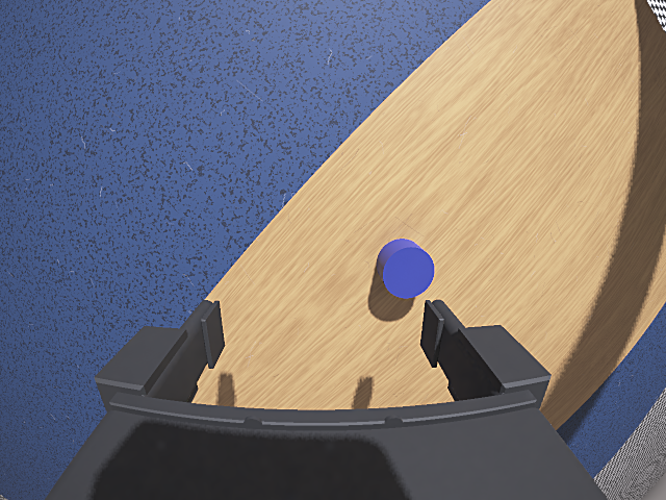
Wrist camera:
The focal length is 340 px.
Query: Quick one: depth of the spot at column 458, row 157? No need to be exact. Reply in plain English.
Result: The depth at the spot at column 458, row 157 is 205 millimeters.
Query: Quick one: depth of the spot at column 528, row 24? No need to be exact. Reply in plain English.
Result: The depth at the spot at column 528, row 24 is 180 millimeters.
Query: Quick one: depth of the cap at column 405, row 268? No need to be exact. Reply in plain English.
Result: The depth at the cap at column 405, row 268 is 199 millimeters.
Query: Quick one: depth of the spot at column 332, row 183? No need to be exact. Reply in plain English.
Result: The depth at the spot at column 332, row 183 is 205 millimeters.
